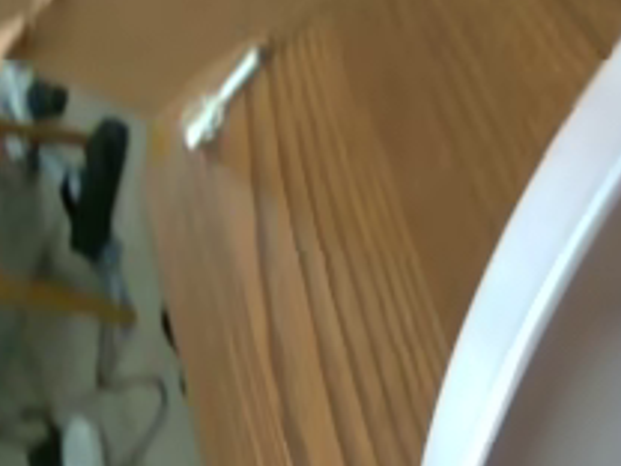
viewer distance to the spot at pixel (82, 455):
1.9 meters.
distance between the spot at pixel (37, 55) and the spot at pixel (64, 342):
1.7 meters.
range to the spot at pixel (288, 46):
0.5 meters.
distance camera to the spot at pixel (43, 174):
2.3 meters.
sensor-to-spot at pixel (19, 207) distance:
2.3 meters.
